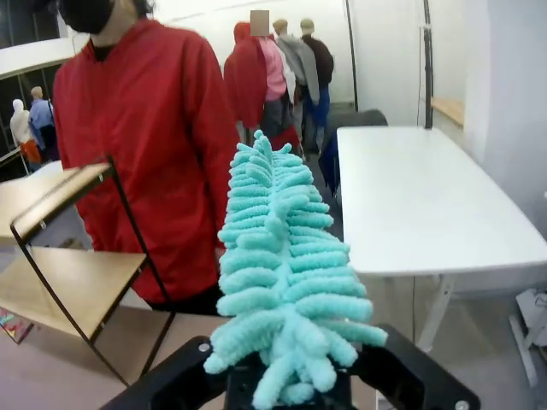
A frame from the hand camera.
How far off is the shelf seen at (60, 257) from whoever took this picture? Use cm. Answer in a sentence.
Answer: From the lens, the shelf seen at (60, 257) is about 54.1 centimeters away.
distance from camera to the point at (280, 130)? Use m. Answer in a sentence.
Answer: The camera sees the point at (280, 130) at a depth of 2.449 meters.
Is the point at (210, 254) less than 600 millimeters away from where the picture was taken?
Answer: nope
